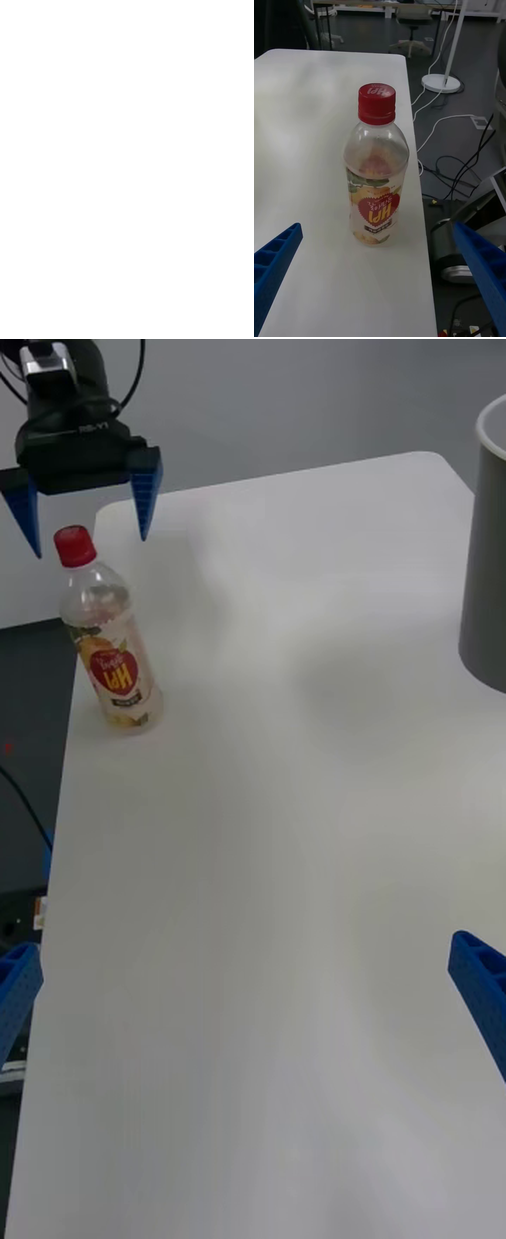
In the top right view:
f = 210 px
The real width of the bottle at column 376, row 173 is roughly 6.1 cm.
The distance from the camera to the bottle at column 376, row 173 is 18.7 cm.
